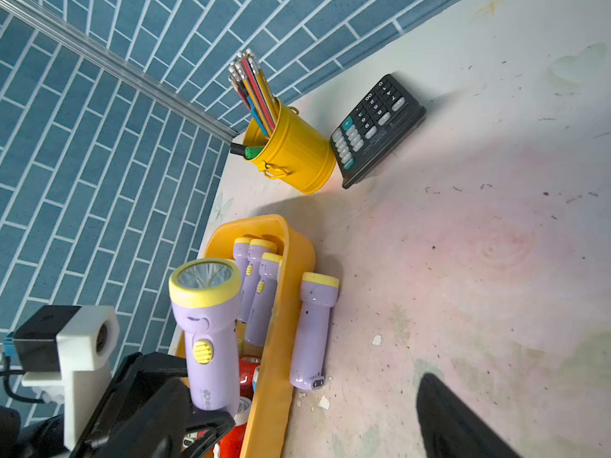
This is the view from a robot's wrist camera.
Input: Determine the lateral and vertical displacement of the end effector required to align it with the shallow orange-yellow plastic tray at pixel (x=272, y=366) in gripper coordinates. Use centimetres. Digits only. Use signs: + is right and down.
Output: [-2.6, 18.2]
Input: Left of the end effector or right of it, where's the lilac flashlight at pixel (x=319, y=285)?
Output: right
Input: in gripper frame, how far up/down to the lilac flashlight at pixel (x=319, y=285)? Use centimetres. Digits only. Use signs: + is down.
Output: 11.6
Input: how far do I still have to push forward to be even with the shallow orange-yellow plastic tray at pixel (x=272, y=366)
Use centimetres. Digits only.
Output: 15.4
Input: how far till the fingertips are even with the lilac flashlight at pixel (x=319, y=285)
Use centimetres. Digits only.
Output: 20.3
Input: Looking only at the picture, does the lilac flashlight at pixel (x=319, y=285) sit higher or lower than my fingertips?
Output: higher
